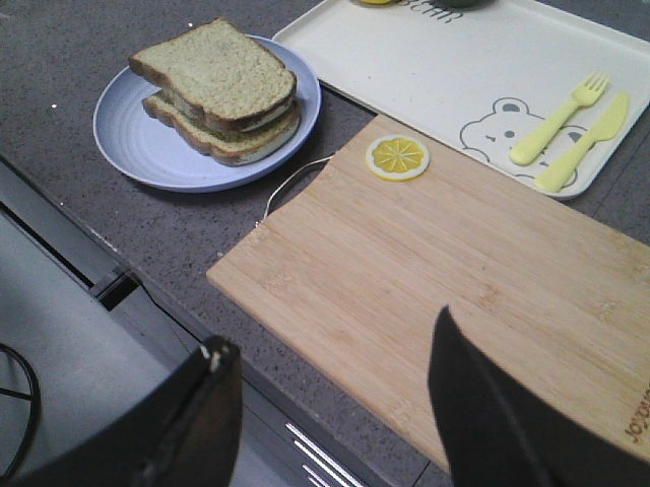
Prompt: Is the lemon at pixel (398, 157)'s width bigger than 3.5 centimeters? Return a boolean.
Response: true

